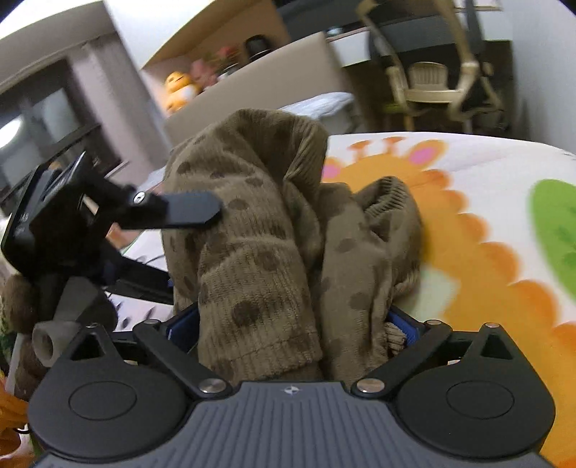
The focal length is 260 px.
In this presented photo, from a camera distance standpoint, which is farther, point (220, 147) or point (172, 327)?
point (220, 147)

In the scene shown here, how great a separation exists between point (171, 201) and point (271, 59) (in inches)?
55.34

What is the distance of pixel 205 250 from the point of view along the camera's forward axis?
11.5cm

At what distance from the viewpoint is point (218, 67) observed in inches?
59.35

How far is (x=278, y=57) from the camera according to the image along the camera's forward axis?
1139 mm

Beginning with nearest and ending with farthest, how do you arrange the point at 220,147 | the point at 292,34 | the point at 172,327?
the point at 172,327, the point at 220,147, the point at 292,34

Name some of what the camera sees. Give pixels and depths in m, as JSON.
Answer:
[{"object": "white cartoon-printed sheet", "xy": [468, 230], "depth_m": 0.169}]

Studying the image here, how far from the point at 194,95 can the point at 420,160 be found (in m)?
2.07

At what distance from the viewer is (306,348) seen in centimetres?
10.1

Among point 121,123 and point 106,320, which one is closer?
point 106,320

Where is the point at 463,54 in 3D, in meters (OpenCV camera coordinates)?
(0.591, -0.651, 0.611)

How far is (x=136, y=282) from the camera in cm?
17.9

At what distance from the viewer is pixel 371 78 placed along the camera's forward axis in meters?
1.16

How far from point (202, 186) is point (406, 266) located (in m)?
0.12

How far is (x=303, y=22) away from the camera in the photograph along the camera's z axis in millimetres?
1229

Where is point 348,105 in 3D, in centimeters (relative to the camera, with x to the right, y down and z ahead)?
(26.1, -63.0, 109.7)

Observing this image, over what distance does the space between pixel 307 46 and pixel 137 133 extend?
2044mm

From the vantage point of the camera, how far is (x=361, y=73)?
1.16m
